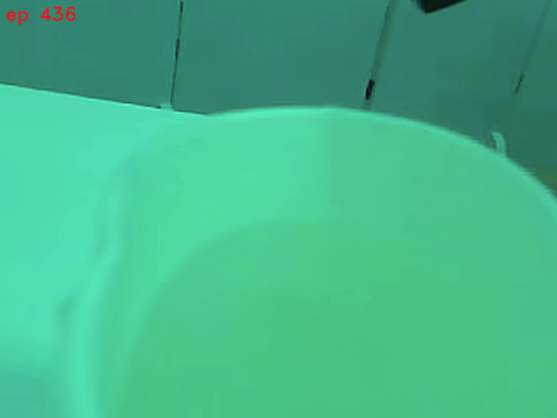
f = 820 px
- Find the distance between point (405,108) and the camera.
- 1.76 meters
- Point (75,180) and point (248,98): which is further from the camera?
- point (248,98)
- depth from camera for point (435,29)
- 1.67 meters
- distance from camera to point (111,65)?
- 1.59 meters
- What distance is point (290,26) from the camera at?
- 1.61 meters
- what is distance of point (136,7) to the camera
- 1.54 meters
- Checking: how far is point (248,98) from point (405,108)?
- 0.34 meters
